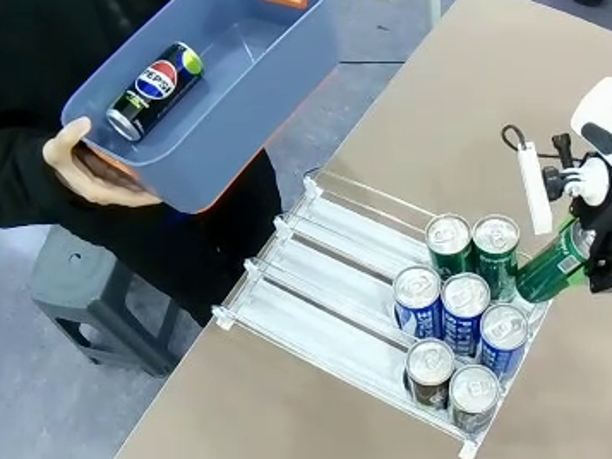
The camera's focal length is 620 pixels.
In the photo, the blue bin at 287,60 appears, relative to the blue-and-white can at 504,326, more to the left.
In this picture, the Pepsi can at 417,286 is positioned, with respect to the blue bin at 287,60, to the right.
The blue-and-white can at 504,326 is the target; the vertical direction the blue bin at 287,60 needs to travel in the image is down.
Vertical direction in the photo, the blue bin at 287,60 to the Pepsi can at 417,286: down.
